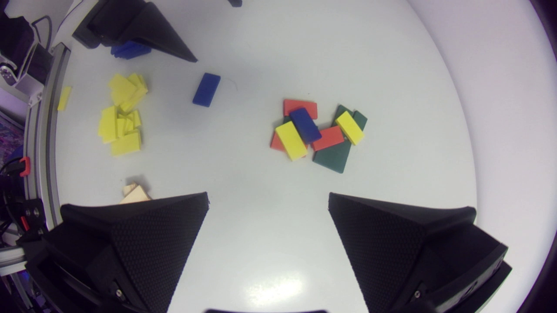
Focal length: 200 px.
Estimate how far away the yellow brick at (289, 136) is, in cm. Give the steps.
Real span ≈ 4.1 cm
Opposite edges: (283, 124), (300, 157)
Apparent span = √((300 − 283)² + (157 − 124)²) = 37 px
Depth = focal length × real span / apparent span = 200 × 4.1 / 37 = 22.2 cm
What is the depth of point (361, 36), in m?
0.29
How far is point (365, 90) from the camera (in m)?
0.27
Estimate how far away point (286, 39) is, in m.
0.26
